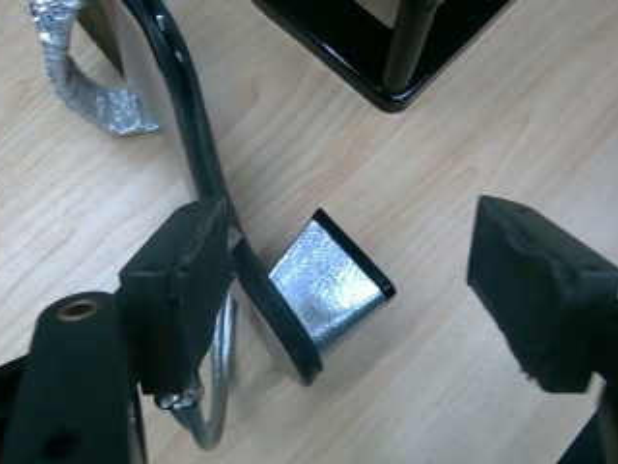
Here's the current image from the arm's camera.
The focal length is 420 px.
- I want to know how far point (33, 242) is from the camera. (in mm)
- About 227 millimetres
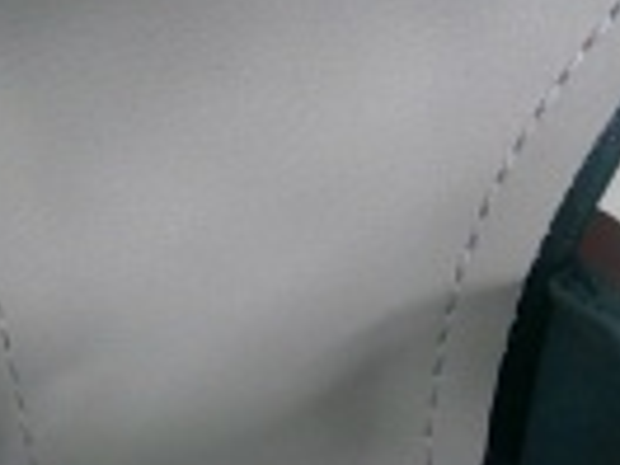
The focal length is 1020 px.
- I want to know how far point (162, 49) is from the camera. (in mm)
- About 74 millimetres
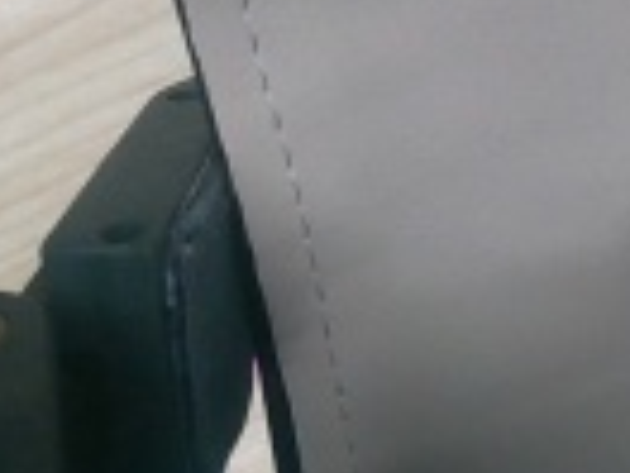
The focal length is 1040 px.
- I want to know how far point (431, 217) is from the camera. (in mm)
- About 82 millimetres
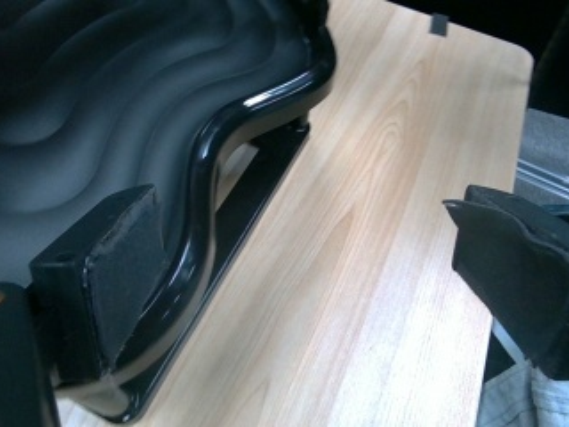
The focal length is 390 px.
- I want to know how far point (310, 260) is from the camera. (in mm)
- About 284 millimetres
